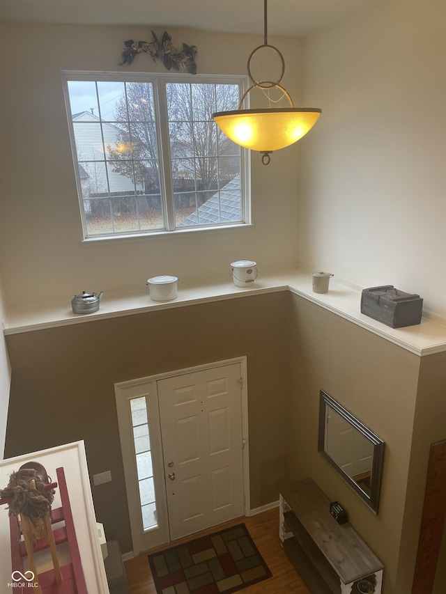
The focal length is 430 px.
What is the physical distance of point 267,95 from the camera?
4.05 metres

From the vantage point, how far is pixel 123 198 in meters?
4.01

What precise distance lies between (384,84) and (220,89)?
5.06ft

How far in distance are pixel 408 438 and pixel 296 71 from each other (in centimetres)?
341

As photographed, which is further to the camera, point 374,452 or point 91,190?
point 91,190

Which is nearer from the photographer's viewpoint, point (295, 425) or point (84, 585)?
point (84, 585)

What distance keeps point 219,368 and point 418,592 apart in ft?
7.68

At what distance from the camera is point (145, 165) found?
13.1ft

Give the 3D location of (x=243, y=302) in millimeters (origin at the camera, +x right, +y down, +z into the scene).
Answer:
(191, 52, 4039)

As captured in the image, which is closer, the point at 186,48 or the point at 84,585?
the point at 84,585

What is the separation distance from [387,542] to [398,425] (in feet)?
3.17

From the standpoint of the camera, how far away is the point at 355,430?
344cm

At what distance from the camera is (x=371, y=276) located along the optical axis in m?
3.65

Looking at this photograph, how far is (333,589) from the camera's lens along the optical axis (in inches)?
134

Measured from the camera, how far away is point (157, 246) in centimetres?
412

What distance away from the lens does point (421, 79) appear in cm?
293

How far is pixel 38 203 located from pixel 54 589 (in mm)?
2943

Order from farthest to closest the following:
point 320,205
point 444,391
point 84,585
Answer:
point 320,205, point 444,391, point 84,585

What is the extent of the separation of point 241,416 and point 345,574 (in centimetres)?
162

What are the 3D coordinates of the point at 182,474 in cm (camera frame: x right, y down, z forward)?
(-39, 175, 428)

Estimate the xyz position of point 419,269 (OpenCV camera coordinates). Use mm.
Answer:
(1434, -204, 3172)

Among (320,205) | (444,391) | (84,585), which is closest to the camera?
(84,585)

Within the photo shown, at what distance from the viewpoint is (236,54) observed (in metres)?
3.95
